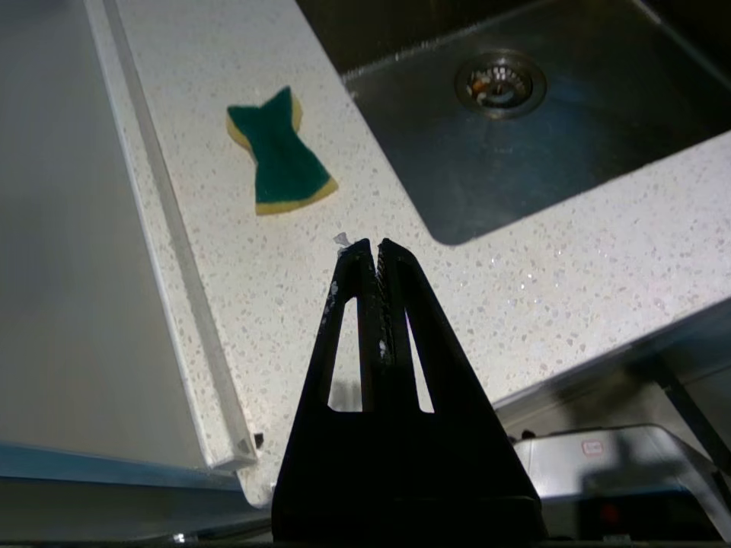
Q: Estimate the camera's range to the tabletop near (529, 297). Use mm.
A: Approx. 316 millimetres
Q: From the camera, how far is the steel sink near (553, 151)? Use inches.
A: Approx. 24.5 inches
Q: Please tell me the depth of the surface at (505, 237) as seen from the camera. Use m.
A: Approx. 0.334 metres
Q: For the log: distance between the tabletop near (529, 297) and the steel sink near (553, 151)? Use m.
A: Approx. 0.371 metres
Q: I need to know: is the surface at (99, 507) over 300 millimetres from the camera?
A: No
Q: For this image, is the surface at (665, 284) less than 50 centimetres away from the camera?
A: Yes
